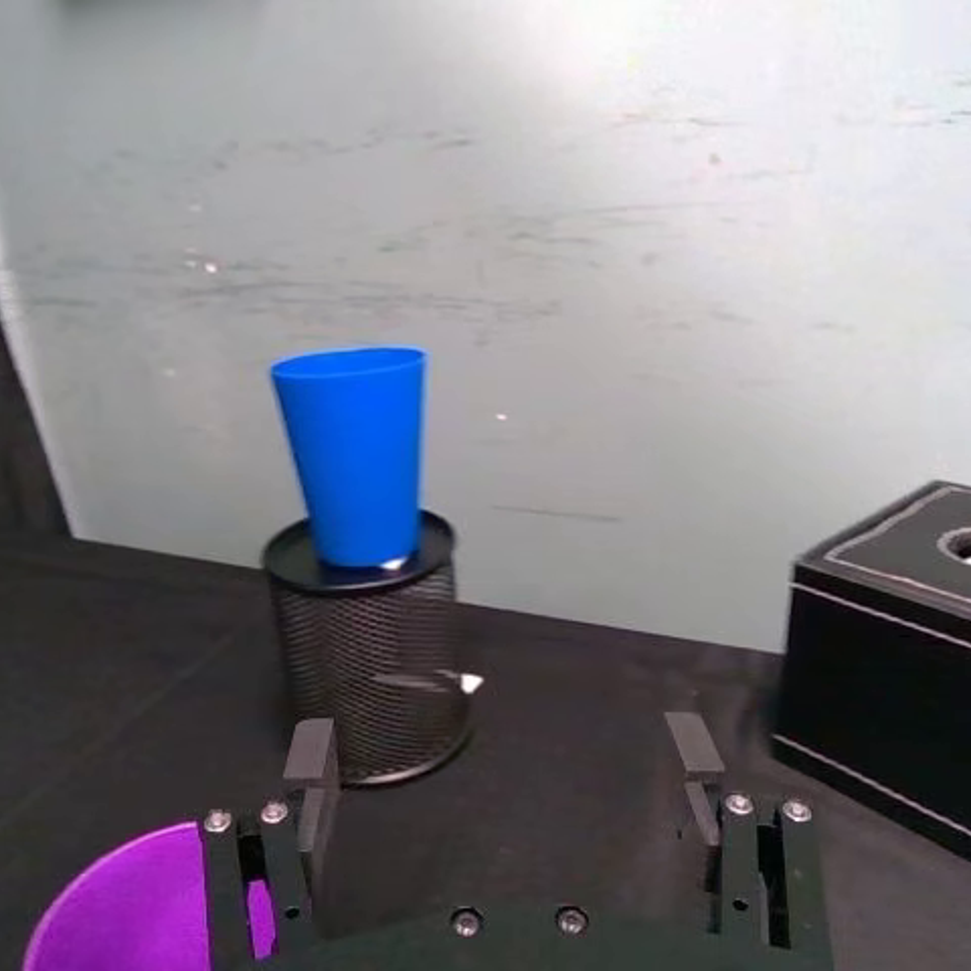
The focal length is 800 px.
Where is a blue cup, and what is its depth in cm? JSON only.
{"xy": [348, 403], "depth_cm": 29.7}
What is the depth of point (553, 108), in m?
0.62
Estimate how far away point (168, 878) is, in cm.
21.6
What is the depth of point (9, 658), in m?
0.46
